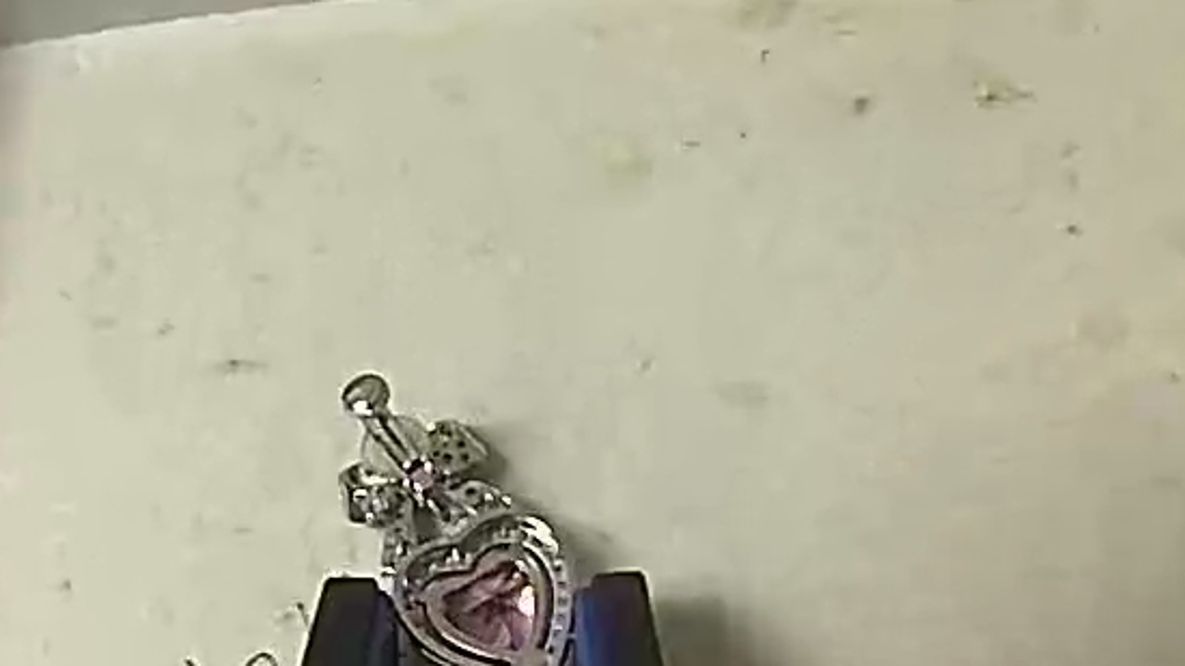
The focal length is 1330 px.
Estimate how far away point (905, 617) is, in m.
0.133
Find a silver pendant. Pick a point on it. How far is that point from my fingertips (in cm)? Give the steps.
Where the fingertips would meet: at (488, 625), depth: about 13.1 cm
Silver pendant: at (481, 578), depth: about 13.3 cm
Ahead = object depth - fingertip depth = 13.3 - 13.1 = 0.2 cm
Right of the fingertips: about -0.1 cm
Down from the fingertips: about -0.4 cm
Straight-line distance = sqrt(ahead^2 + right^2 + down^2) = sqrt(0.2^2 + (-0.1)^2 + (-0.4)^2) = 0.5 cm
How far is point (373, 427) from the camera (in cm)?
14.4
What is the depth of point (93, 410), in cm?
14.8
